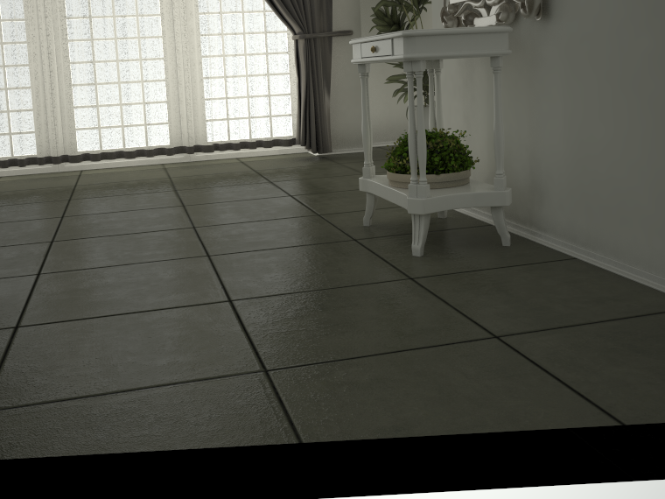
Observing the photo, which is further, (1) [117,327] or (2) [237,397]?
(1) [117,327]

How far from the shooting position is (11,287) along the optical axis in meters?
2.65

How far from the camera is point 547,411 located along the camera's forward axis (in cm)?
157

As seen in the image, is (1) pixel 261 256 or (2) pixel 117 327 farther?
(1) pixel 261 256

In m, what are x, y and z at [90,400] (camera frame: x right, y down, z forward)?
(-0.52, 0.32, 1.72)

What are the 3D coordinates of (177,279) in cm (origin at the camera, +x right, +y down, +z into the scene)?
(-53, 10, 265)

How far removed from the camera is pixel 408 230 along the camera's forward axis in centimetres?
323

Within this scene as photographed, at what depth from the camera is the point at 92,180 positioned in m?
5.27

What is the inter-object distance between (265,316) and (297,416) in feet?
2.13

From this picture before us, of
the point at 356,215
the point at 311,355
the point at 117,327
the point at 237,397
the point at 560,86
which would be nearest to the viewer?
the point at 237,397

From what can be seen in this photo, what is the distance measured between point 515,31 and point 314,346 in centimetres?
161

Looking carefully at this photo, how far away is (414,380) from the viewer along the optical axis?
175 centimetres

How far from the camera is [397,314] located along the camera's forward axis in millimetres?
2184

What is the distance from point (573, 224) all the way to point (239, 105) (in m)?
3.57

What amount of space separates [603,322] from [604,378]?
368 mm

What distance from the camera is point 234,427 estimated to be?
1.56m

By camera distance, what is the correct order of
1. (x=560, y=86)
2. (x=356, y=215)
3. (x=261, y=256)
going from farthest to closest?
1. (x=356, y=215)
2. (x=261, y=256)
3. (x=560, y=86)

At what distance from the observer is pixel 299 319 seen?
85.8 inches

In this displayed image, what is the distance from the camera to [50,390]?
1.78m

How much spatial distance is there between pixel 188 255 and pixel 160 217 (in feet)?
2.86

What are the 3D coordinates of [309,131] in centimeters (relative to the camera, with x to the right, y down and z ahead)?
(-18, -89, 580)

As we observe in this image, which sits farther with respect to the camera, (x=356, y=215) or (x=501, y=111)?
(x=356, y=215)

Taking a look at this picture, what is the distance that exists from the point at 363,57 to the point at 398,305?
1.26 meters
